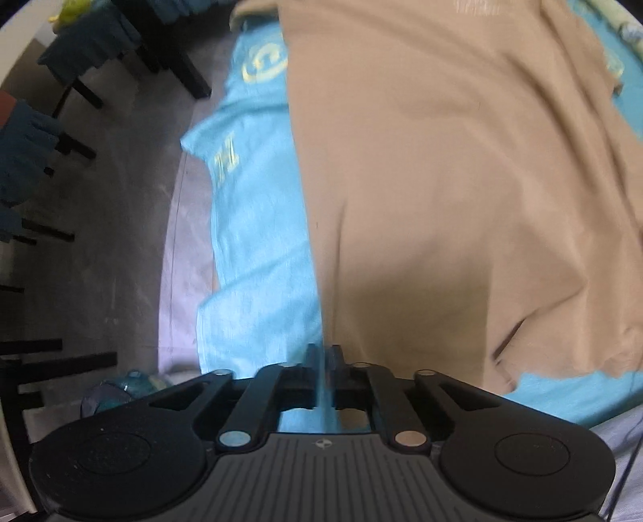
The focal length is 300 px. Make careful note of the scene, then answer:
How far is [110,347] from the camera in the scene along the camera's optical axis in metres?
0.764

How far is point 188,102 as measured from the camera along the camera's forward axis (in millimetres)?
783

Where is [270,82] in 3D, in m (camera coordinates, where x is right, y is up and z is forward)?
(-0.059, 0.210, 0.261)

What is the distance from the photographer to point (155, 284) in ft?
2.472

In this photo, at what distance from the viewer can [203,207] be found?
74.4 cm

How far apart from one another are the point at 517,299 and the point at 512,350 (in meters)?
0.034

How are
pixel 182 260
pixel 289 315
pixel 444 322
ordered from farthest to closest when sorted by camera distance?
pixel 182 260 → pixel 289 315 → pixel 444 322

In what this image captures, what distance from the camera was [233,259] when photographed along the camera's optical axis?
0.809ft

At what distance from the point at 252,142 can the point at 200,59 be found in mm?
938

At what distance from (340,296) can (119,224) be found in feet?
3.052

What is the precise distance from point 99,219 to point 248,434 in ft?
3.575

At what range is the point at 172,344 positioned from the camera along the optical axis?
28.95 inches

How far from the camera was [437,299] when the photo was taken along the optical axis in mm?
164

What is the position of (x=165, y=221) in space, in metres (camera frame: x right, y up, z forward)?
(-0.458, 0.173, 0.759)

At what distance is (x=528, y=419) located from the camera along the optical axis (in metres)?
0.060

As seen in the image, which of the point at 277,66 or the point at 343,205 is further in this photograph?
the point at 277,66

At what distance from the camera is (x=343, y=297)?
6.60 inches

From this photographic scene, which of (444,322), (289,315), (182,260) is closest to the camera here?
(444,322)

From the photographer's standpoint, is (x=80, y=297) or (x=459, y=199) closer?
(x=459, y=199)

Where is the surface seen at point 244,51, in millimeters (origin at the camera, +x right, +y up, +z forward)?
(-104, 294, 290)

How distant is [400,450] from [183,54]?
978mm

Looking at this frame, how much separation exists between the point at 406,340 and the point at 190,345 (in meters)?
0.704

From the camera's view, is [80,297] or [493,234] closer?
[493,234]
